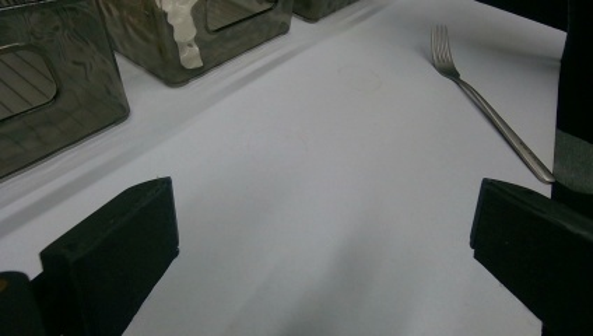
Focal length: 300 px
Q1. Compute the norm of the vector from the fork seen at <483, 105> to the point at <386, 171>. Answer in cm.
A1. approx. 14.2 centimetres

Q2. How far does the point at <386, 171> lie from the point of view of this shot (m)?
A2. approx. 0.209 metres

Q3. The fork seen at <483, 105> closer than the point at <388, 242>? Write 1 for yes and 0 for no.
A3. 0

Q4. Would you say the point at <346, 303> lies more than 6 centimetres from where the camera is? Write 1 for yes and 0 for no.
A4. 1

